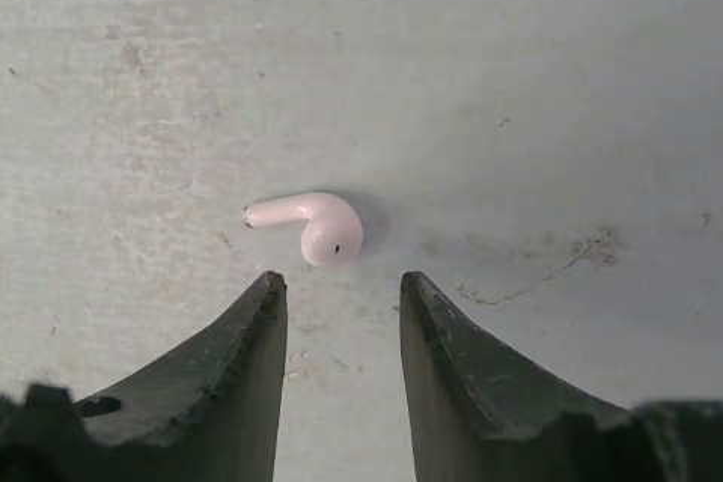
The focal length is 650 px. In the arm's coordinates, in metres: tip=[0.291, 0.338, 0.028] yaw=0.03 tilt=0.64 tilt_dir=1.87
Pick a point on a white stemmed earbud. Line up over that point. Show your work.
White stemmed earbud: at (335, 229)
Where the gripper would land: (353, 259)
Offset right in the image ≈ -0.004 m
Offset up in the image ≈ 0.009 m
Image right, in the arm's axes = (cos(yaw), sin(yaw)) = (cos(0.03), sin(0.03)) = (1.000, 0.030)
Image up, in the arm's axes = (-sin(yaw), cos(yaw)) = (-0.030, 1.000)
Move = offset right * image right + offset up * image up = -0.004 * (1.000, 0.030) + 0.009 * (-0.030, 1.000) = (-0.004, 0.009) m
Target = tip + move = (0.291, 0.338) + (-0.004, 0.009) = (0.287, 0.347) m
Distance to move = sqrt((-0.004)^2 + 0.009^2) = 0.010 m
Already lined up (within 0.02 m)? 0.010 < 0.02, so yes
